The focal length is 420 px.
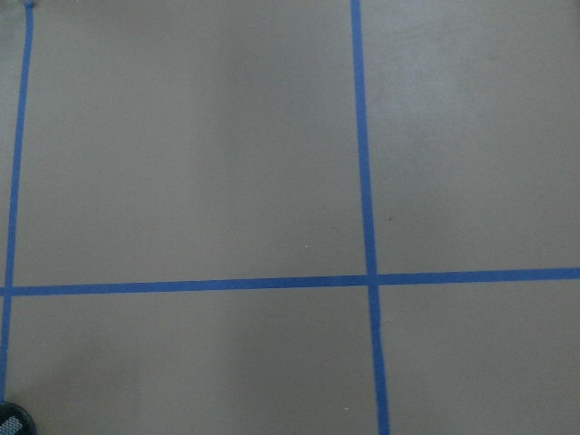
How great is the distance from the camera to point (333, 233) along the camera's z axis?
41.8 centimetres

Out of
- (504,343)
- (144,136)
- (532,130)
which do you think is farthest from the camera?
(144,136)

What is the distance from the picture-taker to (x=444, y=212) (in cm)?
40.1

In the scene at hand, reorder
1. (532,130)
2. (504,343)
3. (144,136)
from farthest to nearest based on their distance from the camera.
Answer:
1. (144,136)
2. (532,130)
3. (504,343)

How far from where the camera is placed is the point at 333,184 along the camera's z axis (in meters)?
0.43

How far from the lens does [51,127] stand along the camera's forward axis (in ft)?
1.67

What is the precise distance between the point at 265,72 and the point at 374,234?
217 millimetres

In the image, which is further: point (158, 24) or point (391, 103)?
point (158, 24)

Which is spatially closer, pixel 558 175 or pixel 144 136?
pixel 558 175

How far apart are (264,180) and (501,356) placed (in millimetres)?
279

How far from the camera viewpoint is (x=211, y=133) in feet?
1.52

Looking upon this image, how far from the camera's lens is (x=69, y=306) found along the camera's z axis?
1.510ft

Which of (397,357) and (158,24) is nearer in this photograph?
(397,357)

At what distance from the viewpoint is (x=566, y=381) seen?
0.36m

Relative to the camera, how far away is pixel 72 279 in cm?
46.5

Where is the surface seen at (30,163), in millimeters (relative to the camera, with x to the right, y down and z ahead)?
(-314, -63, 504)

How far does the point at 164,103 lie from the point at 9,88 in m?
0.22

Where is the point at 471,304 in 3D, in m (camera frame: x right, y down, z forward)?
(0.166, 0.081, 0.382)

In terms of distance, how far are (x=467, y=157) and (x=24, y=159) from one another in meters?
0.51

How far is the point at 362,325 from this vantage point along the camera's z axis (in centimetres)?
39.7

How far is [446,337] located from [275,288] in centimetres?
16.7

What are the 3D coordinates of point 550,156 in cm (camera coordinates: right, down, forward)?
(24.4, -5.6, 39.2)

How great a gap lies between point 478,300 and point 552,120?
0.18 meters
